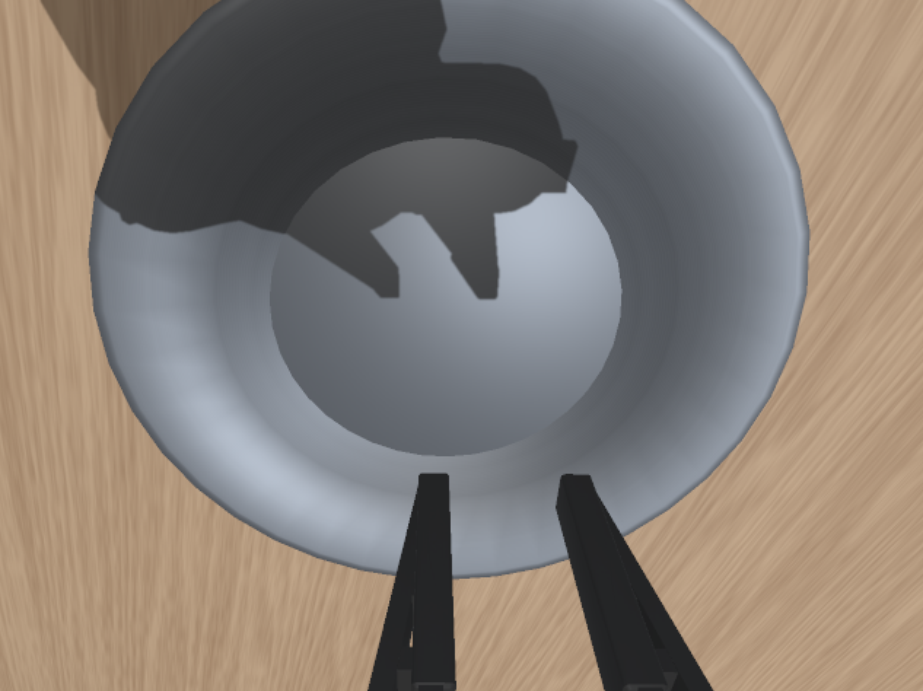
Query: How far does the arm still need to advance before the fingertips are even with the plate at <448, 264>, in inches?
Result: 2.6 in
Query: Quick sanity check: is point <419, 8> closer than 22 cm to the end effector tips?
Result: yes
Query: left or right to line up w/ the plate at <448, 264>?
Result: left
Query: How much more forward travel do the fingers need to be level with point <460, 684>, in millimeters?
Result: 73 mm
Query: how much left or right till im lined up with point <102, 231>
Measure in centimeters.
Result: left 9.6 cm
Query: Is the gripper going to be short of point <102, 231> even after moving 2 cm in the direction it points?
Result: yes
